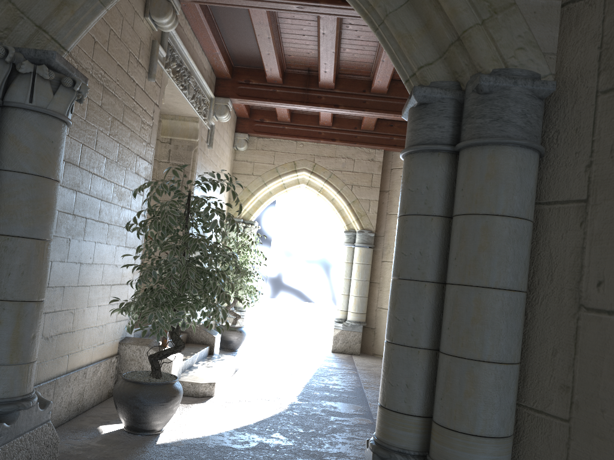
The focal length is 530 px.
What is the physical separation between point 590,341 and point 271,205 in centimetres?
810

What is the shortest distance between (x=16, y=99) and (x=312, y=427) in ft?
8.82

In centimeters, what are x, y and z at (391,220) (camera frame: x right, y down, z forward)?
(122, -50, 761)

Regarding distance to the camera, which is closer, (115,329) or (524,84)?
(524,84)

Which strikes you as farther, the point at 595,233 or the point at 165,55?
the point at 165,55

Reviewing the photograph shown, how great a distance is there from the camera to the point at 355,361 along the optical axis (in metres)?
6.86

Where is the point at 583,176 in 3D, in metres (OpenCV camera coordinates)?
(0.87, -0.25, 1.67)

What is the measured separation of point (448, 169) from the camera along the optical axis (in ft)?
6.09

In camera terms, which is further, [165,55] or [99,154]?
[165,55]

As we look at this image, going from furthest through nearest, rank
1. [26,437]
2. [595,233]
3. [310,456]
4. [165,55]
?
[165,55], [310,456], [26,437], [595,233]

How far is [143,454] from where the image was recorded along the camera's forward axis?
279 centimetres

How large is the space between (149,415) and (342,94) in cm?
422

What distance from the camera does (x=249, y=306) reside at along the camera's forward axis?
6303 mm

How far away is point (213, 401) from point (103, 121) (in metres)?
2.16

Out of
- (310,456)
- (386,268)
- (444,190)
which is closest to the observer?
(444,190)

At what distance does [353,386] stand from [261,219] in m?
4.83

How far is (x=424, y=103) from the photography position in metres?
1.90

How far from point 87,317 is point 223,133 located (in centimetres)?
392

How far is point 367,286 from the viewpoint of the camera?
7508mm

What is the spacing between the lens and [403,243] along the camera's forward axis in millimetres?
1912

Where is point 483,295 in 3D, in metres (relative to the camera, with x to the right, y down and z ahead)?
(0.56, 0.13, 1.68)

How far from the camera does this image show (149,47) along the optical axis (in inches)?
153

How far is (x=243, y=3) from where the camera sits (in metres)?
3.84
